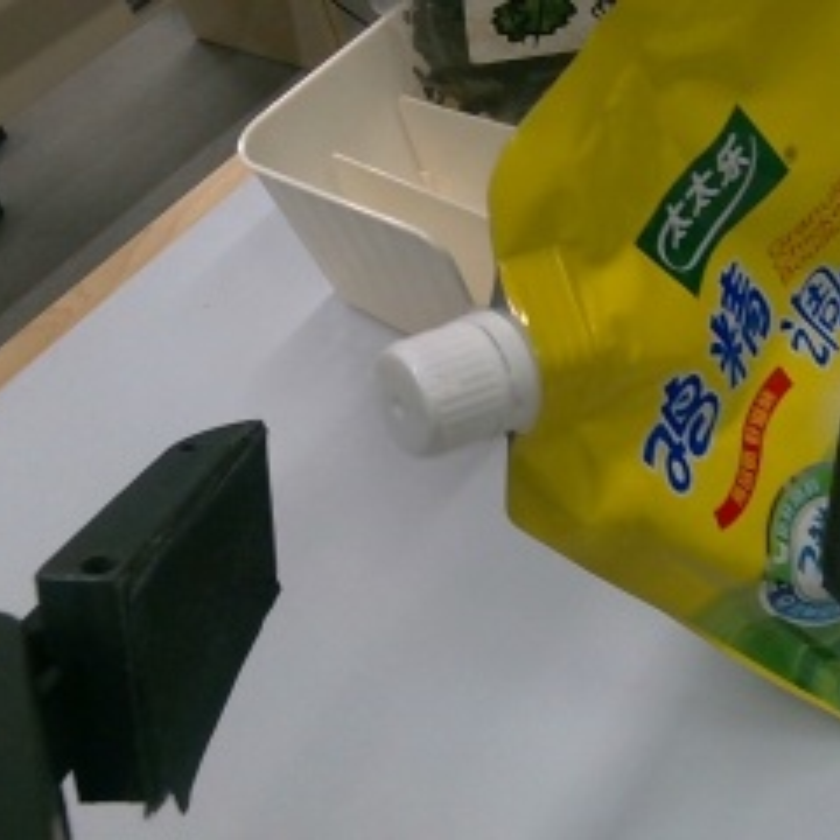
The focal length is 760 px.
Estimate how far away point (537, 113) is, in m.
0.121
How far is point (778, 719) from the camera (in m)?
0.228
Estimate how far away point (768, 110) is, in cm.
15.2
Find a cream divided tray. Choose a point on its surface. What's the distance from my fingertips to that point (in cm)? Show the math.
Where the fingertips would meet: pixel (535, 470), depth ≈ 11.4 cm
Cream divided tray: pixel (414, 253), depth ≈ 26.5 cm
Ahead = object depth - fingertip depth = 26.5 - 11.4 = 15.1 cm
Right of the fingertips ≈ -2.9 cm
Down from the fingertips ≈ -6.5 cm
Total distance = √(ahead² + right² + down²) = √(15.1² + (-2.9)² + (-6.5)²) = 16.7 cm
